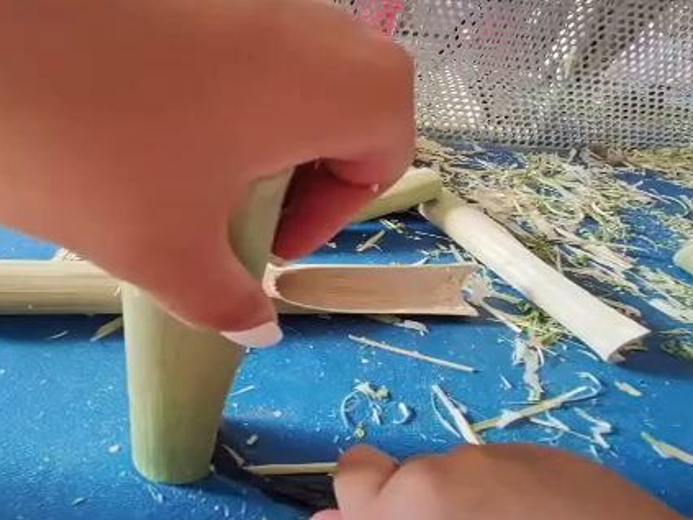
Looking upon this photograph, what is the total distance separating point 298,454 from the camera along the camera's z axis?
21.4 centimetres

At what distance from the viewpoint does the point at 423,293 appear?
309 mm

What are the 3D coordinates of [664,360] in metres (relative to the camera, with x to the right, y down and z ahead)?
(0.169, 0.070, 0.318)

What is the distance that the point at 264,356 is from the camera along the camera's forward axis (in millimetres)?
257

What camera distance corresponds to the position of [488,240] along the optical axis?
0.361 meters

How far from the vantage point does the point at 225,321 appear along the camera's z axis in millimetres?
101

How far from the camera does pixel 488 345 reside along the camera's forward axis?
29.8cm

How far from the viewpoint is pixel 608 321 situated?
0.973ft

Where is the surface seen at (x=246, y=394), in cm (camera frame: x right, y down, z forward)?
(-4.5, 7.8, 23.4)

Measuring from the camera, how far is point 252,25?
0.207ft

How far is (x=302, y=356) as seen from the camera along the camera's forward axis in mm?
262

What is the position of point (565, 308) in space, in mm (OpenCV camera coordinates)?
(118, 34, 313)
